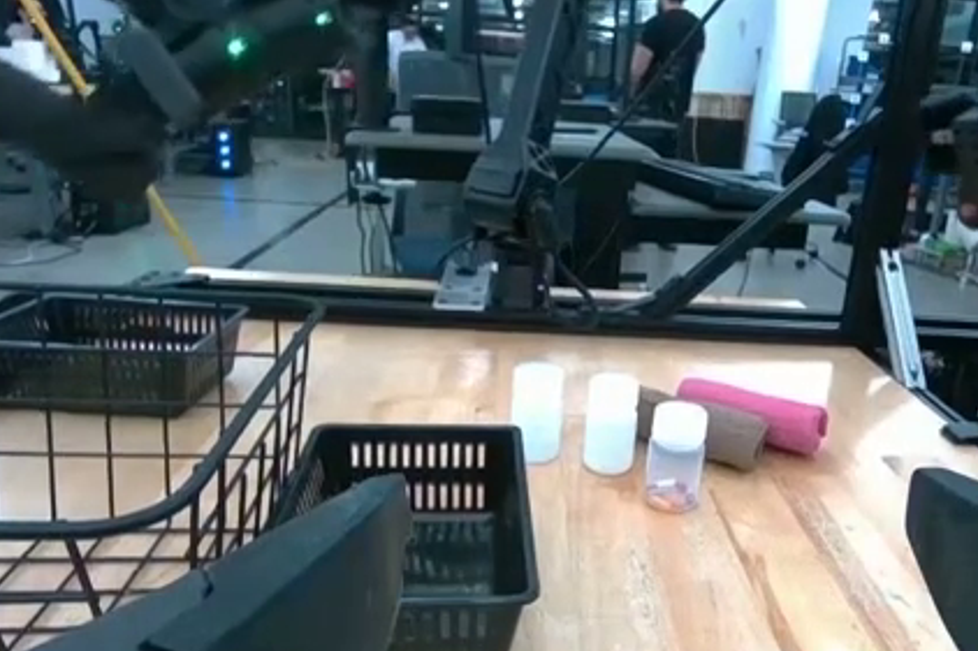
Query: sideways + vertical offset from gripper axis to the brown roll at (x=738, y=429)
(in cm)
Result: 8.7 cm to the right, 16.0 cm down
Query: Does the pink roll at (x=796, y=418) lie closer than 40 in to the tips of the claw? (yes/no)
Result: yes
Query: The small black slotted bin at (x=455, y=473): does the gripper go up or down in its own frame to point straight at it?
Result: down
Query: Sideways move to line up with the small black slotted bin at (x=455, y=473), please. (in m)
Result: 0.088 m to the left
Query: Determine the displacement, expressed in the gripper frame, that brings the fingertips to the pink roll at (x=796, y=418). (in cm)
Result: 13.2 cm to the right, 16.1 cm down, 38.9 cm forward
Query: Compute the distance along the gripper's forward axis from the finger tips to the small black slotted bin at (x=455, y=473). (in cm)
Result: 27.9 cm
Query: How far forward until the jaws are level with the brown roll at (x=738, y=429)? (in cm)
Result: 36.8 cm
